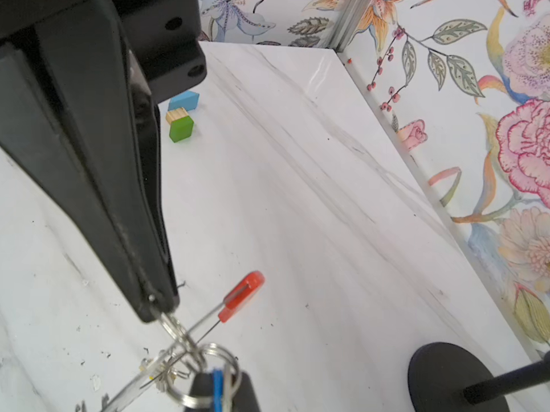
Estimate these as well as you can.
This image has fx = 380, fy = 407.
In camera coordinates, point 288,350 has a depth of 44.0 cm.
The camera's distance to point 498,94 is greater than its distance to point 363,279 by 8.0 cm.
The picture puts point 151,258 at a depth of 10.2 cm.
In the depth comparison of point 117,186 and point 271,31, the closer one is point 117,186.
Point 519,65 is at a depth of 58.1 cm.
